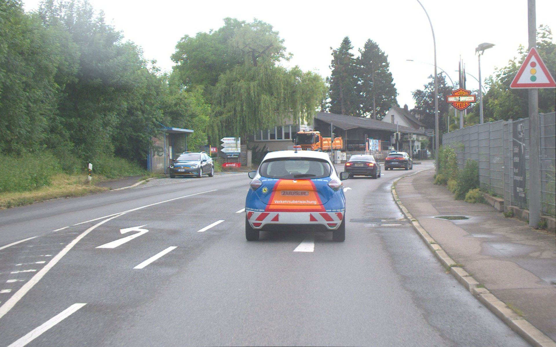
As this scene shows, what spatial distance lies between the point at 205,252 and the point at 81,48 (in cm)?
3254

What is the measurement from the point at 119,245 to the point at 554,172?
26.4 feet

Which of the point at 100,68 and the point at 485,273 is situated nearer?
the point at 485,273

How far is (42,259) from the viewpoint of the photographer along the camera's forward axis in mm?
13827

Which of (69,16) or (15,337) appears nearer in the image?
(15,337)

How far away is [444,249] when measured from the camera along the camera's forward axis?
14949 mm

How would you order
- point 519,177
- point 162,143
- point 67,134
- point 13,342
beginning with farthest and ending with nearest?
point 162,143
point 67,134
point 519,177
point 13,342

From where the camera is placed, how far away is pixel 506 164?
24.5 metres

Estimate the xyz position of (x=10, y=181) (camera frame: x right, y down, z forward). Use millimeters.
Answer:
(-8513, 367, 31806)

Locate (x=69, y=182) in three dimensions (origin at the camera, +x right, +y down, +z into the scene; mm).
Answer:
(-8154, 492, 39133)

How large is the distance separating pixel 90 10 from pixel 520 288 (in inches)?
1663

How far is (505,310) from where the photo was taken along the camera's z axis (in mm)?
9286

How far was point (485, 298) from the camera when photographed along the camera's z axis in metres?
10.2

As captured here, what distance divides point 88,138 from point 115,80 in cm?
371

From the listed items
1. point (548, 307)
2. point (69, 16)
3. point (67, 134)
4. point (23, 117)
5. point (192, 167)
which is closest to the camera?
point (548, 307)

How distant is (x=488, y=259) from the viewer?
44.1 feet

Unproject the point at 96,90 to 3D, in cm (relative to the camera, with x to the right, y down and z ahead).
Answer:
(-902, -397, 4979)

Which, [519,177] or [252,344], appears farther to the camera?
[519,177]

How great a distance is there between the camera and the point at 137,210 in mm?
25409

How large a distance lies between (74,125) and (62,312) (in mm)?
38999

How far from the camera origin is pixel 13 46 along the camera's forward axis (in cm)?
3217

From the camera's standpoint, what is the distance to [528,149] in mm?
20949

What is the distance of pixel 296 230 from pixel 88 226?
5433mm
